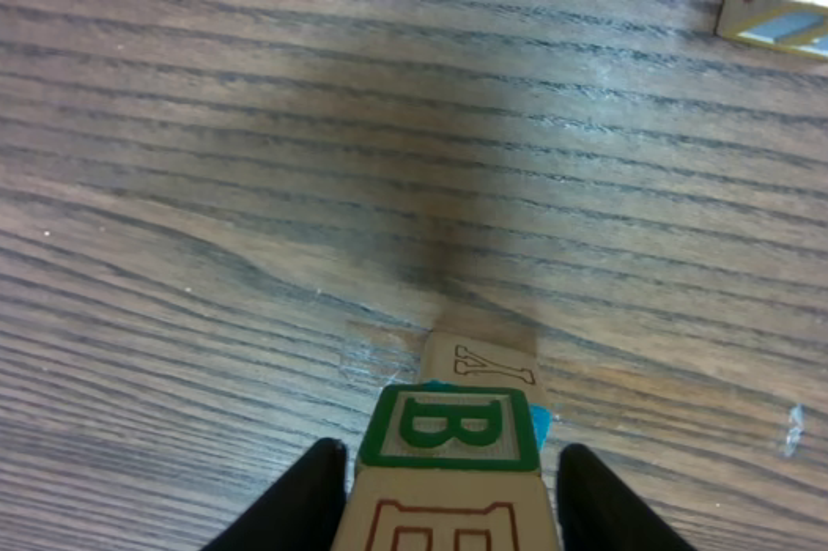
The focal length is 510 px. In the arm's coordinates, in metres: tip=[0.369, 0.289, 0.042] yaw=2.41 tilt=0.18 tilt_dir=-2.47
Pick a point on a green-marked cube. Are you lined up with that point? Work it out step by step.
Green-marked cube: pixel (441, 425)
Going straight down, the gripper lands at: (461, 366)
Error right in the picture ≈ -0.004 m
Error up in the picture ≈ 0.010 m, after correcting for the viewing angle (in raw pixels, the point is below the landing spot)
Picture right, in the arm's axes = (cos(yaw), sin(yaw)) = (cos(2.41), sin(2.41)) = (-0.744, 0.668)
Picture up, in the arm's axes = (-sin(yaw), cos(yaw)) = (-0.668, -0.744)
Move = error right × picture right + error up × picture up = -0.004 × (-0.744, 0.668) + 0.010 × (-0.668, -0.744) = (-0.004, -0.010) m
New position = tip + move = (0.369, 0.289) + (-0.004, -0.010) = (0.365, 0.279) m
Length of the move = √((-0.004)² + (-0.010)²) = 0.011 m
Lined up (within 0.02 m)? 0.011 < 0.02, so yes
